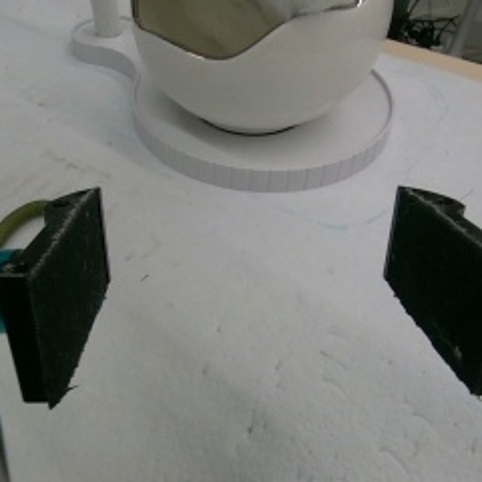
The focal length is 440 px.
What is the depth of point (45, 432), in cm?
15.4
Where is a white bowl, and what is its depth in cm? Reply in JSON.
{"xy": [262, 91], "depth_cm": 20.3}
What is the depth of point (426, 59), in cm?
34.8
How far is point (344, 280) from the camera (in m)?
0.199
